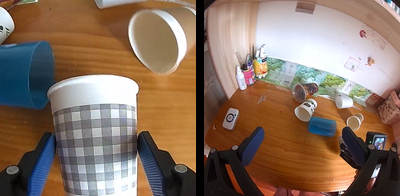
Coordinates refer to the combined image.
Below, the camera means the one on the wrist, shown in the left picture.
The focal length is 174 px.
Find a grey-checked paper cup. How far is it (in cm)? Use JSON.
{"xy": [96, 142], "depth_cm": 9.7}
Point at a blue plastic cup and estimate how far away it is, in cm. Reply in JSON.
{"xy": [5, 76], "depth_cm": 14.3}
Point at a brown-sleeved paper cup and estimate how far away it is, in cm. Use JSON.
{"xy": [165, 39], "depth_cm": 15.9}
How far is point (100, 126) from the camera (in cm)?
9.9
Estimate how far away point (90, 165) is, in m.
0.10
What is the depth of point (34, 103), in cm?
15.3
